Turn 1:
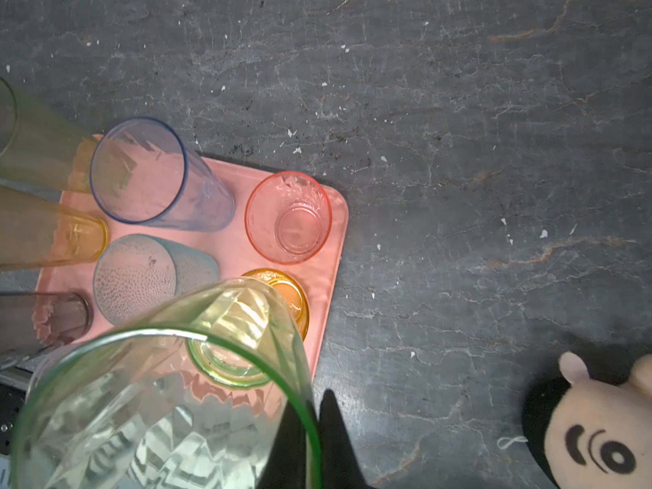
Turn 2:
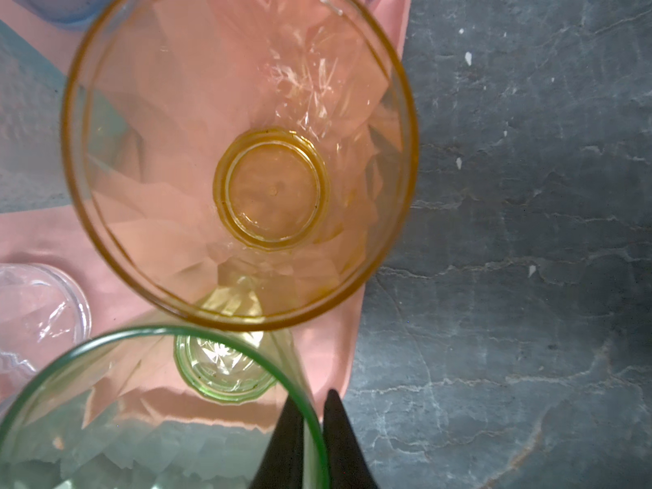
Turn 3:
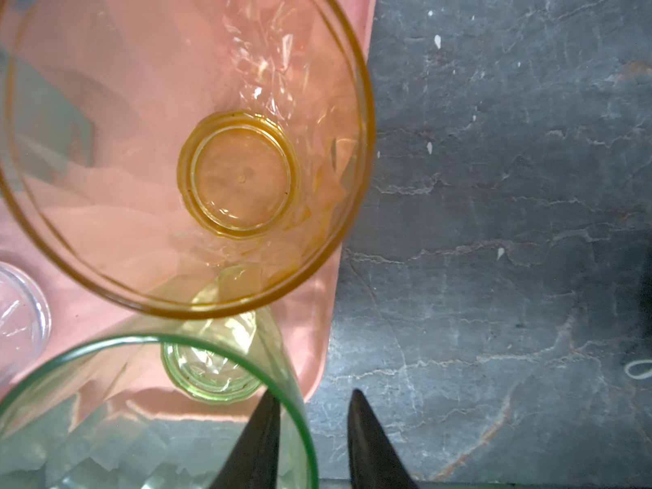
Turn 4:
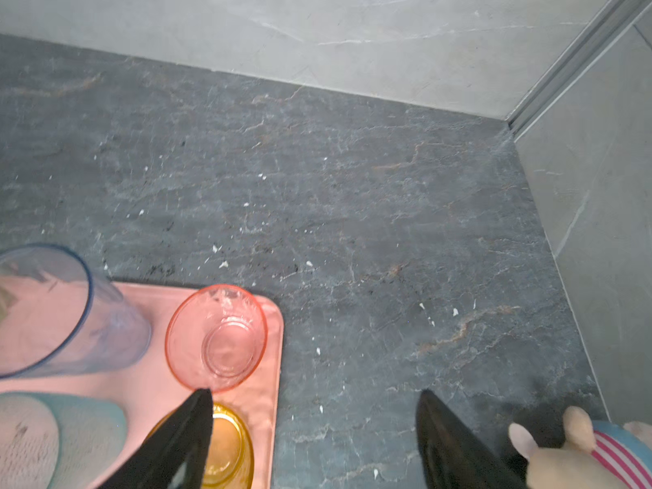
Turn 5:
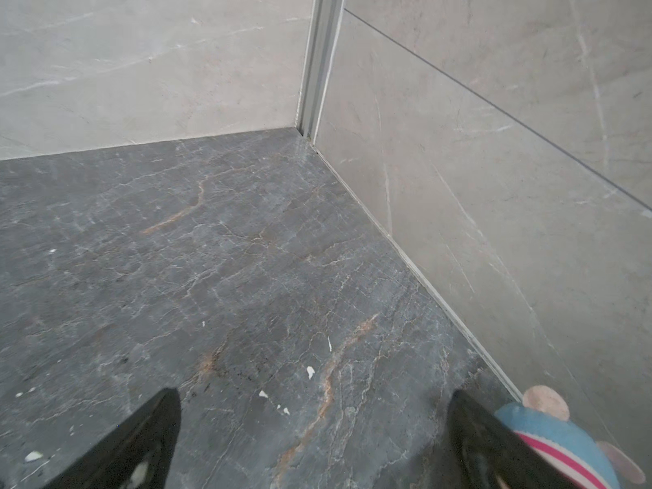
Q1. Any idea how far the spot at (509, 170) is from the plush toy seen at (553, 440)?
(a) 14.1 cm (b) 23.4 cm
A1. (b)

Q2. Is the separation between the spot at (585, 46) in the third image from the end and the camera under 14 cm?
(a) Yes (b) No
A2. (b)

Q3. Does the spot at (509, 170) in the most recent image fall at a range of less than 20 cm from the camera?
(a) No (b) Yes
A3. (a)

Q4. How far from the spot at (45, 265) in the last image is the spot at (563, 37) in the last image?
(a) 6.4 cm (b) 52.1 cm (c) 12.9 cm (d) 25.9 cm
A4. (b)

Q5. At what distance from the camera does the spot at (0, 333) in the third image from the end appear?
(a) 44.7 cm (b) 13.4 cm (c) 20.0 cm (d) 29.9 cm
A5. (b)

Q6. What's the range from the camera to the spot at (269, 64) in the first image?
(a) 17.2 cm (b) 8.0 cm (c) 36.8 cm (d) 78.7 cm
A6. (c)

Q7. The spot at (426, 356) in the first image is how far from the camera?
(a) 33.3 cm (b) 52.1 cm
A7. (a)

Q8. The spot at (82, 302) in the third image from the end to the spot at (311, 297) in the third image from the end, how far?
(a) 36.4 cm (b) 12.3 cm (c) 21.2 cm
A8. (b)

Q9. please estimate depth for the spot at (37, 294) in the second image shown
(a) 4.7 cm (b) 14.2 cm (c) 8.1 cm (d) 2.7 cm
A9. (b)

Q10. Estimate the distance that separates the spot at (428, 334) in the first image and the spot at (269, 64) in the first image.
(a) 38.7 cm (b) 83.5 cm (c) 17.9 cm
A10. (a)

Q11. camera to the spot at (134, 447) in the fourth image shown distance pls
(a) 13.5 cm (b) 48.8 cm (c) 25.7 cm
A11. (c)

